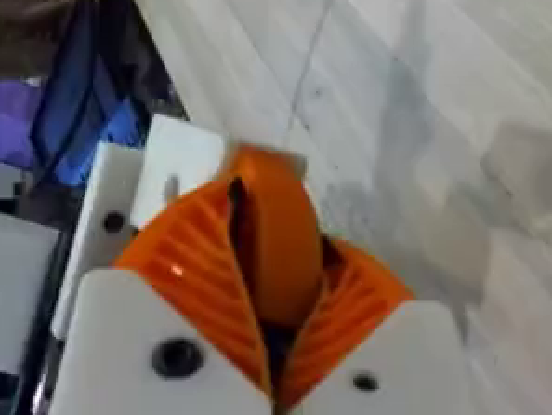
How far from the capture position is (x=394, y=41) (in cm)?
36.8

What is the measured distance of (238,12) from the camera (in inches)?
21.34

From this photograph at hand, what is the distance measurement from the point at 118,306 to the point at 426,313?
7.2 centimetres

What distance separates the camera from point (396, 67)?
0.368 metres

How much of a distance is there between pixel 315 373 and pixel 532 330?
0.580 ft

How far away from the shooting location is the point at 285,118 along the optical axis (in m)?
0.483

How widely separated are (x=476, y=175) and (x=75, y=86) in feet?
2.328

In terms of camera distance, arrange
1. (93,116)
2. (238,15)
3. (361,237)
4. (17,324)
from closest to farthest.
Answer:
(17,324)
(361,237)
(238,15)
(93,116)

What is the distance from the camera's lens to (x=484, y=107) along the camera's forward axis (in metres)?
0.313

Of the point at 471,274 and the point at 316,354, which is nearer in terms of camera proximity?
the point at 316,354

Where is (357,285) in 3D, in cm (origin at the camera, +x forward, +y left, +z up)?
(17.2, -2.0, -2.0)

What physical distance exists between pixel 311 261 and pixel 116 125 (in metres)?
0.613

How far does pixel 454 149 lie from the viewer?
33.1 cm

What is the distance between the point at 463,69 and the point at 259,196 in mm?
178

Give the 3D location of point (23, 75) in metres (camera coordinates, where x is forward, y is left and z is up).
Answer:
(1.431, 0.540, 0.282)

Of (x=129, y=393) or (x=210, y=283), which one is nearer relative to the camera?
(x=129, y=393)

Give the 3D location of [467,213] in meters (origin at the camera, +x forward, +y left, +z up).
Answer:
(0.326, -0.091, -0.002)

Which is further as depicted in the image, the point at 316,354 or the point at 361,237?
the point at 361,237

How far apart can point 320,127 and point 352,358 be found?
30.0 centimetres

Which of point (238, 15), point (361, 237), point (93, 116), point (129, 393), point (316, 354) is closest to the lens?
point (129, 393)

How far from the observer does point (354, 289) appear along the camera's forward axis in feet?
0.562

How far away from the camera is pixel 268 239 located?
0.591 feet

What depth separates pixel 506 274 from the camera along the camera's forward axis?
306 millimetres
